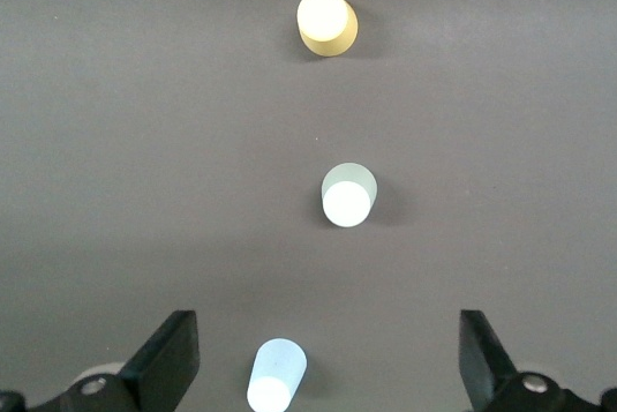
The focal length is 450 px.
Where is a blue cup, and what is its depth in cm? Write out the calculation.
Position in the image: (278, 376)
Edges: (252, 368), (298, 387)
Apparent size = √((298 − 252)² + (387 − 368)²) = 50 px
Actual size ≈ 6.7 cm
Depth = focal length × actual size ÷ apparent size = 450 × 6.7 ÷ 50 = 60.3 cm
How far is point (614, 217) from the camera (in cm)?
61.1
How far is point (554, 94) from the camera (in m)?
0.588
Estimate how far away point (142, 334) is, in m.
0.665
